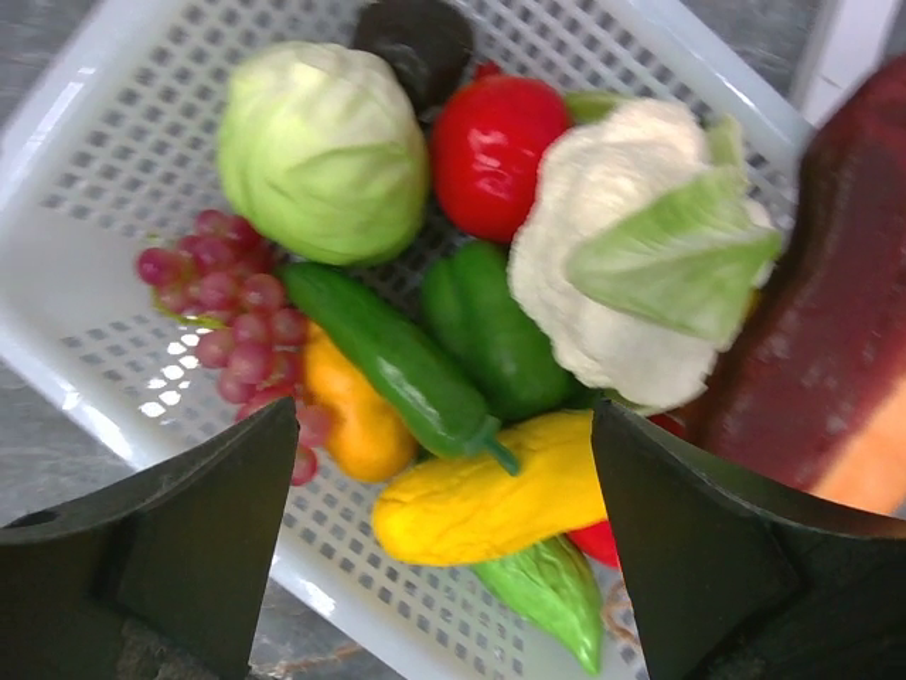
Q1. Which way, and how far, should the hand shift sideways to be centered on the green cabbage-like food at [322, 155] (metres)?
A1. 0.046 metres left, approximately.

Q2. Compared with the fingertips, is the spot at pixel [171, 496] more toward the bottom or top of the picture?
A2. The spot at pixel [171, 496] is nearer the bottom of the picture than the fingertips.

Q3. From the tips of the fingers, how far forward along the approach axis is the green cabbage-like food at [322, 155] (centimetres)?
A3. 10.7 centimetres more.

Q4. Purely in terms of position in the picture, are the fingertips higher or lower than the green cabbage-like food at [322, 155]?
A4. The fingertips are lower in the picture.

